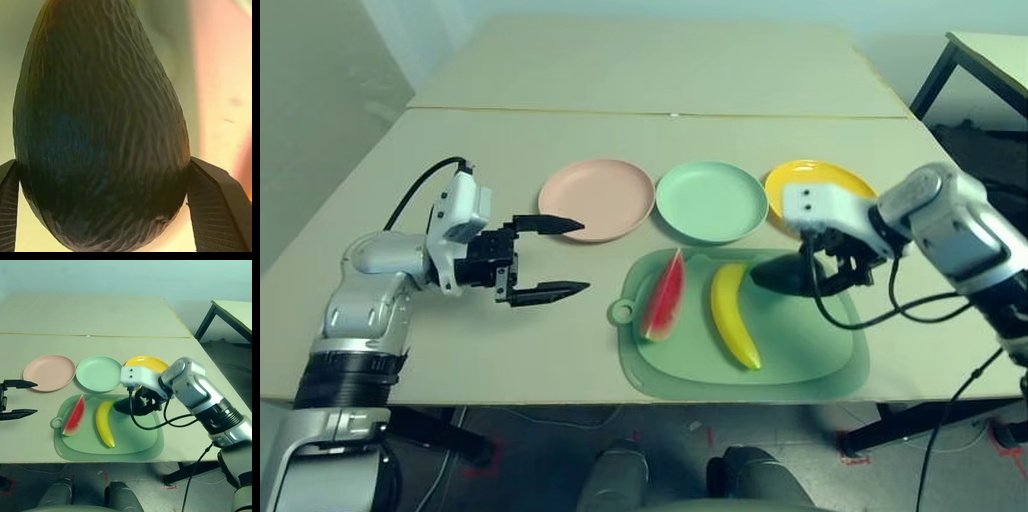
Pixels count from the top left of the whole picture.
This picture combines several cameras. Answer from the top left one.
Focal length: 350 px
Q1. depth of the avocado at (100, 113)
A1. 4.0 in, roughly.

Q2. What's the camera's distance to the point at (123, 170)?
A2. It's about 4.0 in away.

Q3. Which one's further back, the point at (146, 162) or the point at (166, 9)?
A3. The point at (166, 9) is further away.

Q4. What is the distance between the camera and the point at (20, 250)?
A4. 7.4 in, roughly.

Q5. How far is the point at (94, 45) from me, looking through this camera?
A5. It's 4.2 in away.

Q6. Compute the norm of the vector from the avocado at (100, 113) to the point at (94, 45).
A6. About 0.8 in.

